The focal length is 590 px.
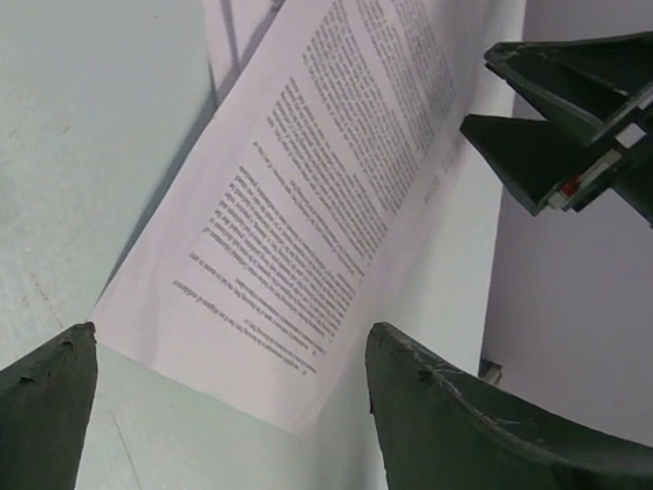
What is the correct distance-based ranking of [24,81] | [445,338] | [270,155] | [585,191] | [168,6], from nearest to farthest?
1. [24,81]
2. [168,6]
3. [270,155]
4. [585,191]
5. [445,338]

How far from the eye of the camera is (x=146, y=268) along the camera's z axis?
0.23 meters

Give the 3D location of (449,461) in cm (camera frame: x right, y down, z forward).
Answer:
(1.9, 3.4, 9.4)

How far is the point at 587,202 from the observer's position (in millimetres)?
420

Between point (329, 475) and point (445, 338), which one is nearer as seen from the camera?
point (329, 475)

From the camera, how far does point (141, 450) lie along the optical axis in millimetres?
251

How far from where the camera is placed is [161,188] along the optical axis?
0.739 feet

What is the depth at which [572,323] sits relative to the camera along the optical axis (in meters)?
0.67

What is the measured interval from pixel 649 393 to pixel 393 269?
391 mm

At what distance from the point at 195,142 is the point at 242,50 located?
0.04 meters

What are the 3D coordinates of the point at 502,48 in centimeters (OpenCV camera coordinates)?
(9.8, -11.1, 35.8)

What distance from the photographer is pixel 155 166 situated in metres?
0.22

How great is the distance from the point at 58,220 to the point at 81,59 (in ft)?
0.17

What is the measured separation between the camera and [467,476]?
0.09 m

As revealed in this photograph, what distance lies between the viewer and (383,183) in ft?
1.25

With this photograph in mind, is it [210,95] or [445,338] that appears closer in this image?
[210,95]

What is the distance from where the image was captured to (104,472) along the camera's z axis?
0.769 feet

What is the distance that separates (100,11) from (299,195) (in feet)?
0.48

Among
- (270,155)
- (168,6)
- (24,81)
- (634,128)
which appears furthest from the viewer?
(634,128)

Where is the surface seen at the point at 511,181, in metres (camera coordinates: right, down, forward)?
(0.126, -0.043, 0.438)

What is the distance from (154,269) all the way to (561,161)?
311 millimetres

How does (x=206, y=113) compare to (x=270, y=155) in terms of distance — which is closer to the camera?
(x=206, y=113)

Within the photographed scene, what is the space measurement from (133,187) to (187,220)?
0.108 feet
